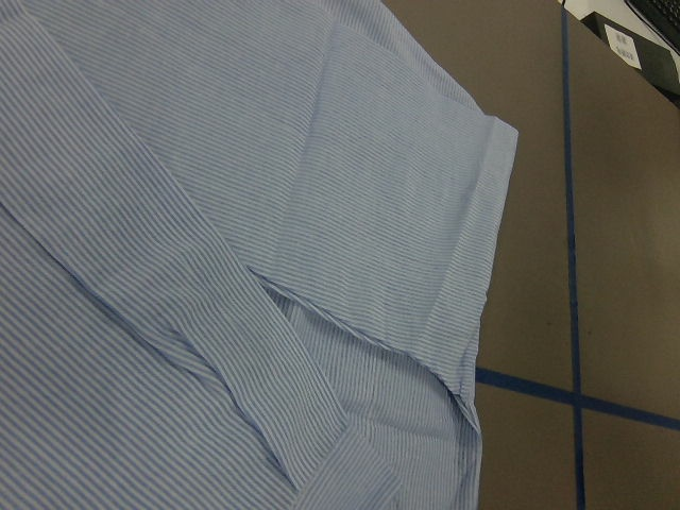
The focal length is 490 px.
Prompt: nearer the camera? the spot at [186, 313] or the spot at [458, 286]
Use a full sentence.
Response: Measured from the camera, the closer of the spot at [186, 313] and the spot at [458, 286] is the spot at [186, 313].

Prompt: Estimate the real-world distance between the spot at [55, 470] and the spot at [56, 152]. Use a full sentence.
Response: Taking depth into account, the spot at [55, 470] and the spot at [56, 152] are 5.0 inches apart.

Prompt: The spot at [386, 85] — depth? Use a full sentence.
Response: In camera coordinates, the spot at [386, 85] has a depth of 13.1 inches.

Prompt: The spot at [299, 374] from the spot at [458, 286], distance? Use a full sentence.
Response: In the real scene, the spot at [299, 374] and the spot at [458, 286] are separated by 4.9 inches, point to point.

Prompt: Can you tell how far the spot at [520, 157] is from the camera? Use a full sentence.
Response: From the lens, the spot at [520, 157] is about 16.3 inches away.

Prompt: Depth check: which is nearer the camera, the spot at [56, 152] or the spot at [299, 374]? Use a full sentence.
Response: In the comparison between the spot at [56, 152] and the spot at [299, 374], the closer to the camera is the spot at [56, 152].

